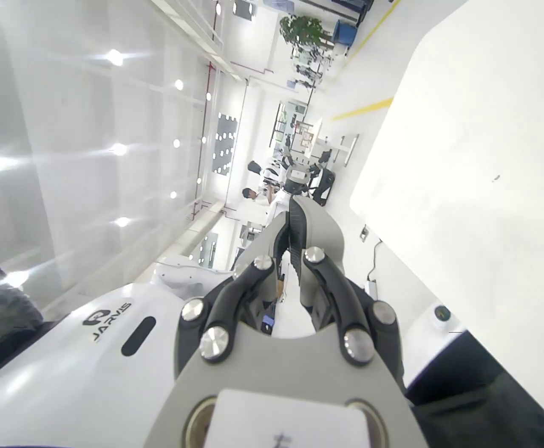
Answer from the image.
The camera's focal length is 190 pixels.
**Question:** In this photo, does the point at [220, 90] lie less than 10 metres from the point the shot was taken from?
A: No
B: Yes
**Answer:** B: Yes

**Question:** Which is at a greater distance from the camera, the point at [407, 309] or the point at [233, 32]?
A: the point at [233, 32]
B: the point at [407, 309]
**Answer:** A: the point at [233, 32]

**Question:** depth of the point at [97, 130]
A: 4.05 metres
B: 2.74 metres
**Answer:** A: 4.05 metres

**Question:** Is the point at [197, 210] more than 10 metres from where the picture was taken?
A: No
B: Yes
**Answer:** A: No

